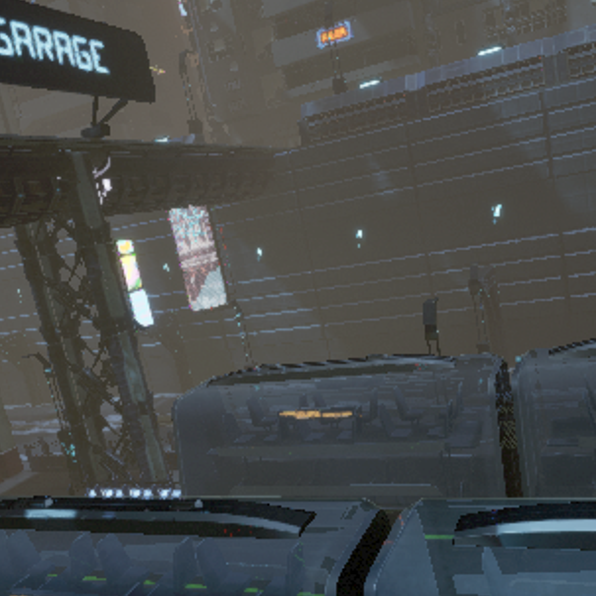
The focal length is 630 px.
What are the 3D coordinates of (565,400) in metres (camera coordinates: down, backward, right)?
(3.99, -23.47, 10.36)

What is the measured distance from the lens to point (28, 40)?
16.1 metres

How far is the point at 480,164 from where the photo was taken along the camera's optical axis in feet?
91.4

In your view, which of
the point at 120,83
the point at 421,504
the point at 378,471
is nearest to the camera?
the point at 421,504

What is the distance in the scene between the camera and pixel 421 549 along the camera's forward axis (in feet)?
26.9

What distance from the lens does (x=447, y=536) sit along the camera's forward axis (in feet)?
42.2

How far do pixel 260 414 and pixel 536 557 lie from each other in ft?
25.3

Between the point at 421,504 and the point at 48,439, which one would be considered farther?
the point at 48,439

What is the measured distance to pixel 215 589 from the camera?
9.26 metres

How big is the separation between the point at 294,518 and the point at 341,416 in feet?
19.1

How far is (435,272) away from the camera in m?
29.7

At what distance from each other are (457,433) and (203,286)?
23.7 m

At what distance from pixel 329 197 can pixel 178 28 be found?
3992 centimetres

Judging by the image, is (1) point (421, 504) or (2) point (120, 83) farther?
(2) point (120, 83)

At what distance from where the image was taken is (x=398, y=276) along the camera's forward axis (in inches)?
1206

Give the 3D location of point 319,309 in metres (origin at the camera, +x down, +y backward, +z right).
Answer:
(0.71, -32.79, 1.22)

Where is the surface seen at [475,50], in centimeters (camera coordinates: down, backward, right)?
(-1498, -3882, 1092)

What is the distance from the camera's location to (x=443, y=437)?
42.8 ft

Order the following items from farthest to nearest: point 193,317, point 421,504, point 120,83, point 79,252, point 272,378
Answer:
point 193,317, point 79,252, point 120,83, point 272,378, point 421,504

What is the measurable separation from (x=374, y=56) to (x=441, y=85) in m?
11.6

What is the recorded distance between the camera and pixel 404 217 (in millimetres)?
29981

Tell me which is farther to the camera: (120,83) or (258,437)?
(120,83)

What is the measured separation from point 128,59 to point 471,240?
1665cm
